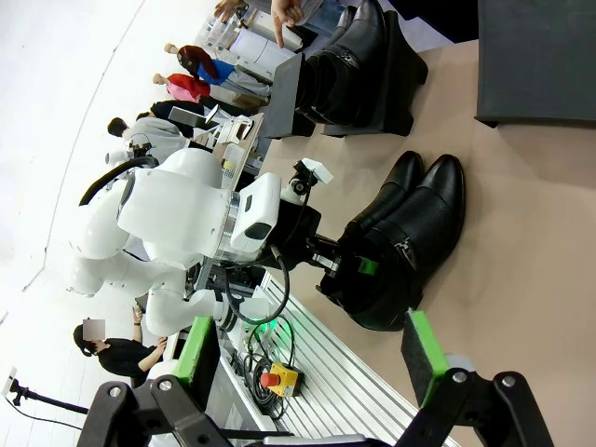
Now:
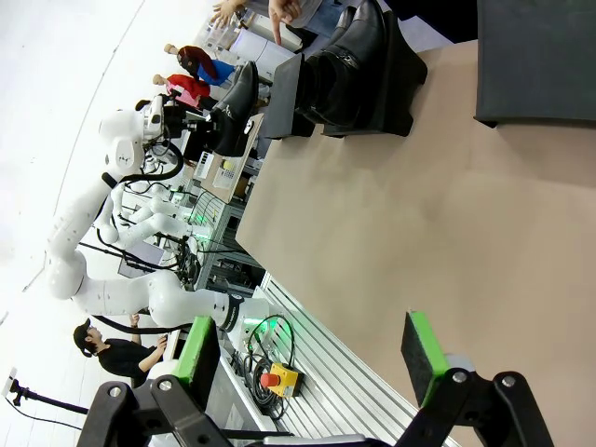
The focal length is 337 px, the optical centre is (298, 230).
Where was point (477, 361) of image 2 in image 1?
[477, 362]
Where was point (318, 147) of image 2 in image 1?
[318, 147]
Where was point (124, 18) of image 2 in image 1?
[124, 17]
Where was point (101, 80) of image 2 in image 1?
[102, 80]
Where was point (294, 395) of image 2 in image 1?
[294, 395]
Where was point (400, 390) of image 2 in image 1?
[401, 390]
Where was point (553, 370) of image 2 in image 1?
[554, 370]
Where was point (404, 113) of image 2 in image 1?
[405, 112]
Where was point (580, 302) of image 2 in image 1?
[581, 302]
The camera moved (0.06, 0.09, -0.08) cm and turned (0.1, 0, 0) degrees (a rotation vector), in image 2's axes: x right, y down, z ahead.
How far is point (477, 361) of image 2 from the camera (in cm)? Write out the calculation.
Match in image 1: (477, 362)
Lens distortion: too large to triangulate
Depth: about 34.5 cm
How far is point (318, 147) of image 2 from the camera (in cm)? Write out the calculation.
Match in image 1: (318, 147)
Lens distortion: small
Without the rotation = (318, 147) rotated by (-0.1, 0, 0) degrees = (318, 148)
Shift in y = 148 - 147 = 1 px, too small to triangulate
Depth: about 87.7 cm
